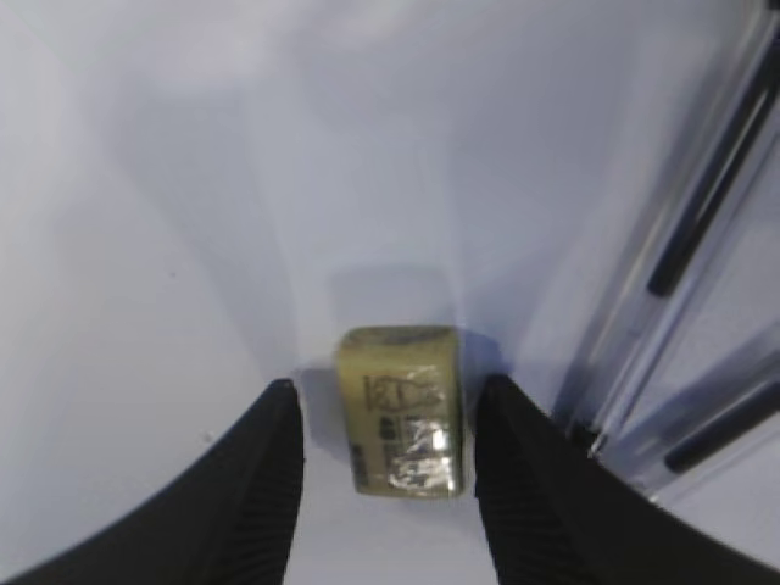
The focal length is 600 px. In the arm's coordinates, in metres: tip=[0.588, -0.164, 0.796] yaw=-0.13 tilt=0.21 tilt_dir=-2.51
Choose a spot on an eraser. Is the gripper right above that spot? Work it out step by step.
Eraser: pixel (402, 416)
Where the gripper would land: (386, 394)
Gap right in the picture ≈ 0.004 m
Gap up in the picture ≈ 0.003 m
Picture right, in the arm's axes = (cos(yaw), sin(yaw)) = (cos(-0.13), sin(-0.13)) = (0.992, -0.130)
Picture up, in the arm's axes = (-sin(yaw), cos(yaw)) = (0.130, 0.992)
Move = gap right * picture right + gap up * picture up = 0.004 * (0.992, -0.130) + 0.003 * (0.130, 0.992) = (0.004, 0.002) m
New position = tip + move = (0.588, -0.164) + (0.004, 0.002) = (0.592, -0.162) m
Length of the move = sqrt(0.004^2 + 0.002^2) = 0.004 m
Lined up (within 0.02 m)? 0.004 < 0.02, so yes
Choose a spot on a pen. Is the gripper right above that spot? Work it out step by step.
Pen: pixel (695, 244)
Where the gripper would land: (386, 394)
Gap right in the picture ≈ 0.051 m
Gap up in the picture ≈ 0.036 m
Picture right, in the arm's axes = (cos(yaw), sin(yaw)) = (cos(-0.13), sin(-0.13)) = (0.992, -0.130)
Picture up, in the arm's axes = (-sin(yaw), cos(yaw)) = (0.130, 0.992)
Move = gap right * picture right + gap up * picture up = 0.051 * (0.992, -0.130) + 0.036 * (0.130, 0.992) = (0.055, 0.029) m
New position = tip + move = (0.588, -0.164) + (0.055, 0.029) = (0.643, -0.135) m
Length of the move = sqrt(0.055^2 + 0.029^2) = 0.062 m
Lined up (within 0.02 m)? 0.062 >= 0.02, so no
